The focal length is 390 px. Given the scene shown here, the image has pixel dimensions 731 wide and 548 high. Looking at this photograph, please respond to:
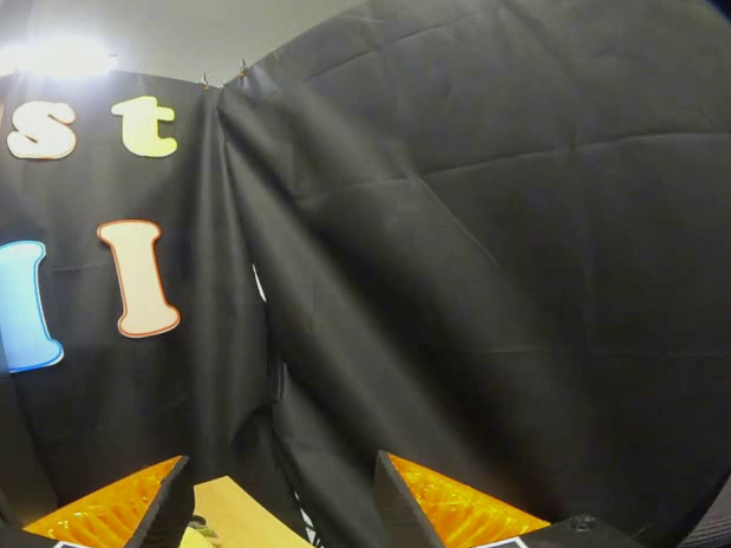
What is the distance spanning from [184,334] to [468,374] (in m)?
0.66

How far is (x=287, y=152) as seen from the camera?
0.88 m

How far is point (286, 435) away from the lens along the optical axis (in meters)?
0.91

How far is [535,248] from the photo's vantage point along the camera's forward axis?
57.9 cm

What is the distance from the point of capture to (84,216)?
0.66 metres

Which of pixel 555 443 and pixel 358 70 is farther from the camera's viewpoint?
pixel 358 70

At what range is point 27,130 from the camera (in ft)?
1.78

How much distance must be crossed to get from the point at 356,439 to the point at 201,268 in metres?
0.62

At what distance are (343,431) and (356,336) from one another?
0.27m

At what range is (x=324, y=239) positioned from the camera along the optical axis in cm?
82.7

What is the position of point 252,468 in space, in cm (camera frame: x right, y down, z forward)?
(-28.9, 61.1, 87.7)

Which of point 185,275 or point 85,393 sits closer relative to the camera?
point 85,393

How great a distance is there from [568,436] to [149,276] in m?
0.96

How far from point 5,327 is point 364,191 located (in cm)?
77.1

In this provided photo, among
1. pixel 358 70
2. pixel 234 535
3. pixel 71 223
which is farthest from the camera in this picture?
pixel 358 70

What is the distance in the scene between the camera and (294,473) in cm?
88.7

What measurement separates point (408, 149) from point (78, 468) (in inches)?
40.31

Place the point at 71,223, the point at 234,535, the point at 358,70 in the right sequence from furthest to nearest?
the point at 358,70, the point at 71,223, the point at 234,535

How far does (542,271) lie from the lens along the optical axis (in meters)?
0.57

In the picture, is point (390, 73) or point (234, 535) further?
point (390, 73)

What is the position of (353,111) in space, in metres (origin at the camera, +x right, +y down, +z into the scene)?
(-0.008, -0.409, 0.770)

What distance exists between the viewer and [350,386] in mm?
774

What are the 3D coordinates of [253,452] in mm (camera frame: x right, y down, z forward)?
(-287, 557, 888)
